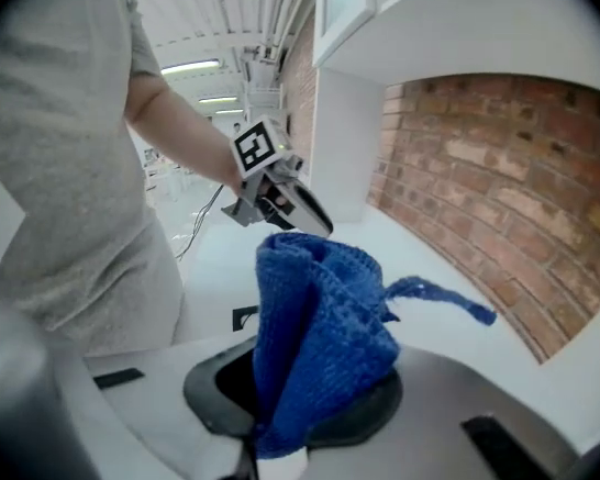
Depth-wise, which is further back, the spot at (319, 120) or the spot at (297, 183)?
a: the spot at (319, 120)
b: the spot at (297, 183)
=> a: the spot at (319, 120)
Find the depth of the spot at (442, 179).
a: 54.1 cm
b: 36.0 cm
=> b: 36.0 cm
For my depth test, please say which of the spot at (214, 285) and the spot at (243, 154) is the farther object.
a: the spot at (214, 285)
b: the spot at (243, 154)
=> a: the spot at (214, 285)
Guess how far the spot at (358, 204) is from the lens.
a: 61.4 cm
b: 134.4 cm
=> a: 61.4 cm
If you measured straight from the spot at (224, 277) to the spot at (243, 154) with a ruler, what would you get?
a: 45.2 cm
b: 27.1 cm
c: 75.3 cm
d: 125.4 cm
=> b: 27.1 cm
Check whether the distance from the camera to the spot at (224, 277) exceeds 64 cm.
a: No
b: Yes
=> a: No
